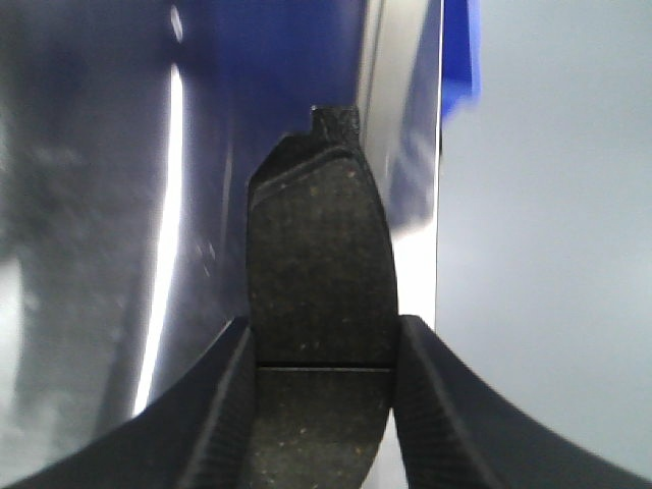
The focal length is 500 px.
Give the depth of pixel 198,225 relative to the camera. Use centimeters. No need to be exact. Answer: 37cm
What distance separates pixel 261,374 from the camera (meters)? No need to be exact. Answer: 0.12m
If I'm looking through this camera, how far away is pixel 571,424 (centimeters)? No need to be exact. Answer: 100cm
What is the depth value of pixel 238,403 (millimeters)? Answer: 97mm
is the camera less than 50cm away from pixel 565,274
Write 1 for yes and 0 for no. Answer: 0
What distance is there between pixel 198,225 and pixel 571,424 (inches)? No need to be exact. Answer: 37in
